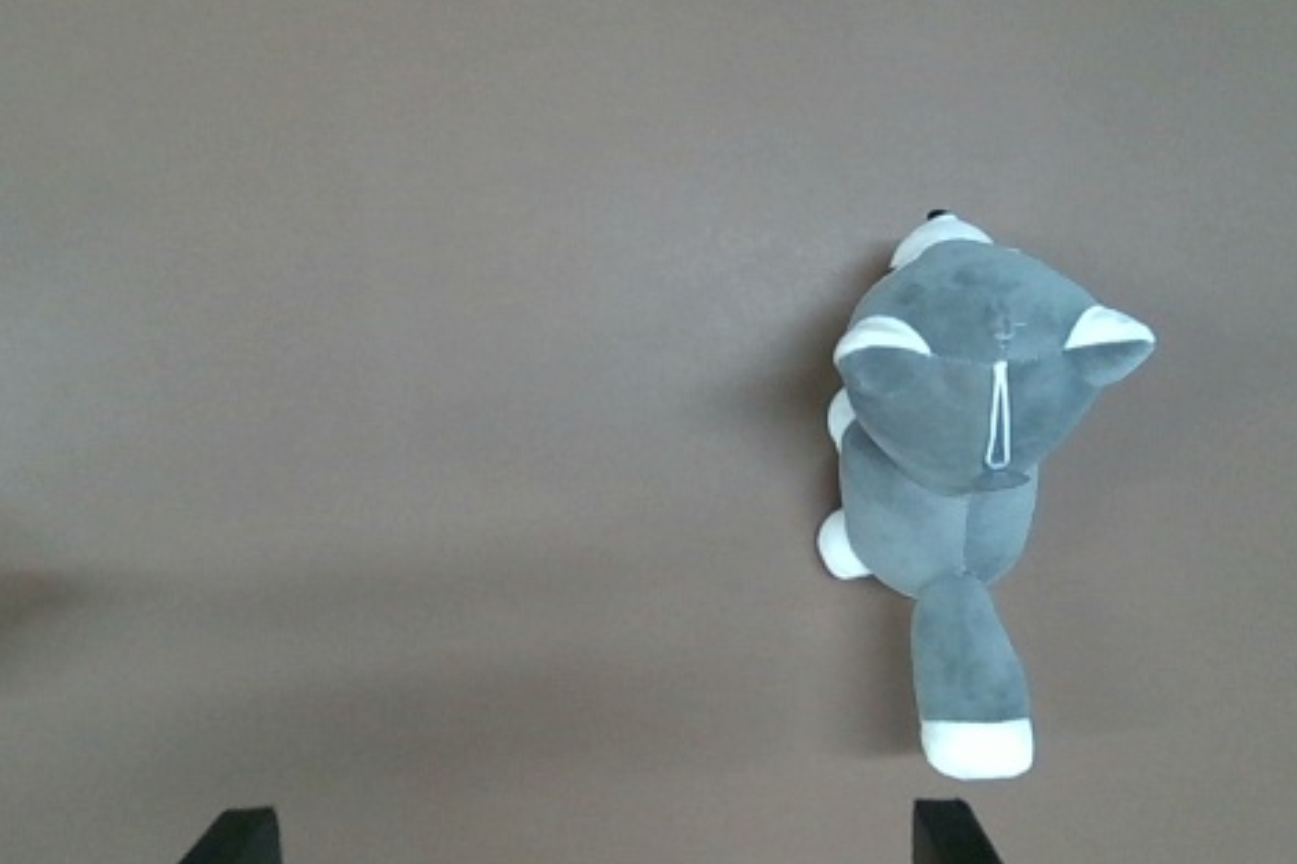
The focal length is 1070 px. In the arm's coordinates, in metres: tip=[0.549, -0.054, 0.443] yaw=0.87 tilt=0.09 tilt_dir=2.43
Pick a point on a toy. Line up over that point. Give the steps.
Toy: pixel (978, 354)
Going straight down, the gripper lands at: (643, 517)
Gap right in the picture ~ 0.147 m
Gap up in the picture ~ 0.085 m
Picture right, in the arm's axes = (cos(yaw), sin(yaw)) = (cos(0.87), sin(0.87)) = (0.645, 0.764)
Picture up, in the arm's axes = (-sin(yaw), cos(yaw)) = (-0.764, 0.645)
Move = gap right * picture right + gap up * picture up = 0.147 * (0.645, 0.764) + 0.085 * (-0.764, 0.645) = (0.030, 0.167) m
New position = tip + move = (0.549, -0.054) + (0.030, 0.167) = (0.579, 0.113) m
Length of the move = sqrt(0.030**2 + 0.167**2) = 0.170 m
Lined up before the move (within 0.02 m)? 0.170 >= 0.02, so no
